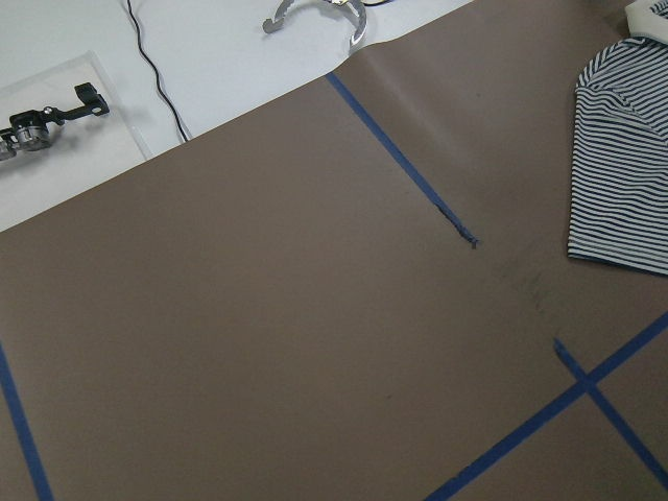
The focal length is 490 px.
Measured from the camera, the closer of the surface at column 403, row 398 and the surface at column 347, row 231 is the surface at column 403, row 398.
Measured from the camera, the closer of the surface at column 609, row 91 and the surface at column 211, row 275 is the surface at column 211, row 275.
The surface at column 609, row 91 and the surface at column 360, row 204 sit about 30 cm from each other.
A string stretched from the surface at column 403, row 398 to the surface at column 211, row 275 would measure 20 cm.
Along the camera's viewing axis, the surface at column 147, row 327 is 42 cm out.
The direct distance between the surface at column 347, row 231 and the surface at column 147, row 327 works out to 20 cm.
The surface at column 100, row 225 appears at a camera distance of 46 cm.
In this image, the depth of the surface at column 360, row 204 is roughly 48 cm.
